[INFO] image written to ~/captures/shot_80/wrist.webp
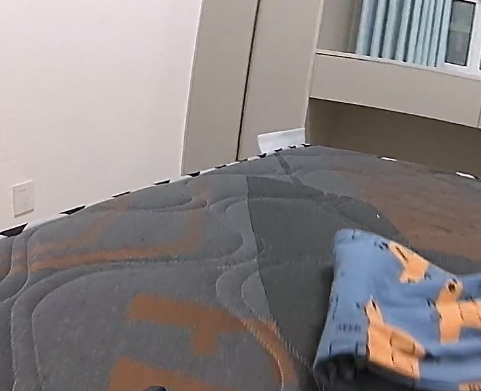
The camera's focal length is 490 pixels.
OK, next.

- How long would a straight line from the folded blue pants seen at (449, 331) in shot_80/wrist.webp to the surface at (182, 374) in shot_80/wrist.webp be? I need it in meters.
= 0.19
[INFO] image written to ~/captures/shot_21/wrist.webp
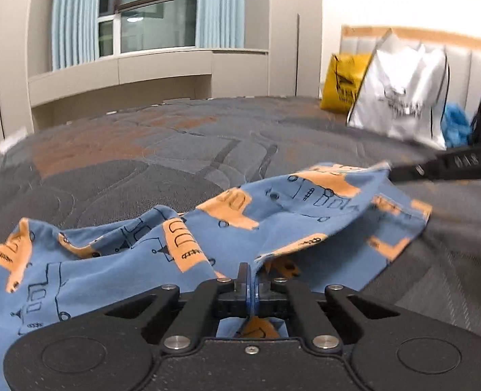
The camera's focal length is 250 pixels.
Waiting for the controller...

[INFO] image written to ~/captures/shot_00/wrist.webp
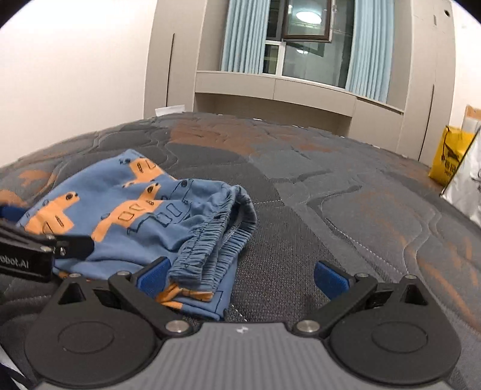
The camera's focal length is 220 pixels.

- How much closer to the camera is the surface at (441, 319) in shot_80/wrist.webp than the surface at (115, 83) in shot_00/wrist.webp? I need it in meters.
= 1.09
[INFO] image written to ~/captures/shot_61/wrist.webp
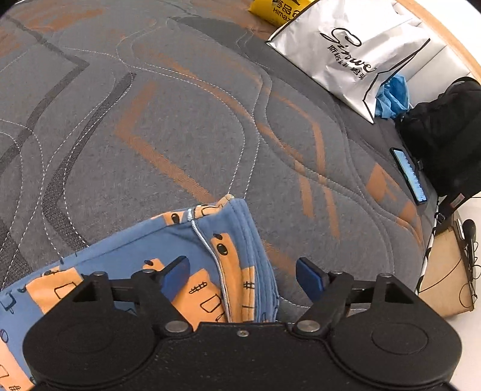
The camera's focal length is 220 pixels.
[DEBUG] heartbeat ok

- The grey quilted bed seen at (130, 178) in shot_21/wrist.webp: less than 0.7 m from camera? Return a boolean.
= true
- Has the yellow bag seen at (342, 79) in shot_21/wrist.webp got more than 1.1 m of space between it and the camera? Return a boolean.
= false
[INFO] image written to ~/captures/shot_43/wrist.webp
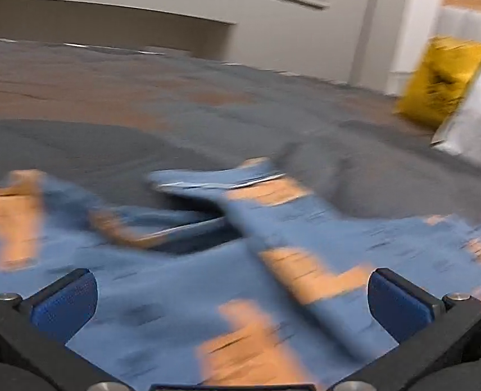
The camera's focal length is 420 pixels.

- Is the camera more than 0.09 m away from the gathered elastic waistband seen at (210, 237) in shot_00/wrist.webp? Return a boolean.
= true
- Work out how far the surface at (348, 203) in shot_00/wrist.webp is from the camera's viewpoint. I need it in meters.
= 0.36
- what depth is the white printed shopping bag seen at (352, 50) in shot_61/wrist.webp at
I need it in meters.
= 0.35
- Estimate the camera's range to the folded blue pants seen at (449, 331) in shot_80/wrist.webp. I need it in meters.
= 0.32
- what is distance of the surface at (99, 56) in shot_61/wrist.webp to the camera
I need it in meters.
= 0.22
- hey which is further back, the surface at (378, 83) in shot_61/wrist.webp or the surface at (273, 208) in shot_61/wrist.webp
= surface at (378, 83) in shot_61/wrist.webp
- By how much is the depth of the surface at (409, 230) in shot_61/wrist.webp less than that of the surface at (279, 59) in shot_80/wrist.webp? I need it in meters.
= 1.66
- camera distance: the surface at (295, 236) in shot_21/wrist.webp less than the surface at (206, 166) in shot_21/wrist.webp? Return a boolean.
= true
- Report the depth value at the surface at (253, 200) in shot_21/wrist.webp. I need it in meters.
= 0.25
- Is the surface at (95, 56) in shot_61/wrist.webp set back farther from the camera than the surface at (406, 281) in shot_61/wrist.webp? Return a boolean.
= false
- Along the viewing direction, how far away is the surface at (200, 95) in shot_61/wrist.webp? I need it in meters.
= 0.26
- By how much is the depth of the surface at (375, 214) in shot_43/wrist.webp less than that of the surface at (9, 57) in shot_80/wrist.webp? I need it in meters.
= 0.85
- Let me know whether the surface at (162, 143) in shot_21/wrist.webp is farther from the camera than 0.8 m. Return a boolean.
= false
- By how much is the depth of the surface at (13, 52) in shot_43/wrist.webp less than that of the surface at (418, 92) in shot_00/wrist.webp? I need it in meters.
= 0.34
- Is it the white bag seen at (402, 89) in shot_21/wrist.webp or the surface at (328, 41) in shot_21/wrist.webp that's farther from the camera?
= surface at (328, 41) in shot_21/wrist.webp
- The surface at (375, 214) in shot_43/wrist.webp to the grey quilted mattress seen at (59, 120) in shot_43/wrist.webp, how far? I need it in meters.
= 0.41
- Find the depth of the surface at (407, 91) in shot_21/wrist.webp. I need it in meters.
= 0.55
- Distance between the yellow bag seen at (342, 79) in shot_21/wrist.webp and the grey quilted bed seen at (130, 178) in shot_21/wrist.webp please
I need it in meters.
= 0.82
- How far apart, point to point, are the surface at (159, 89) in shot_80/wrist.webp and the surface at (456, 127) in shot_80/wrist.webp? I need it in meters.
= 1.32
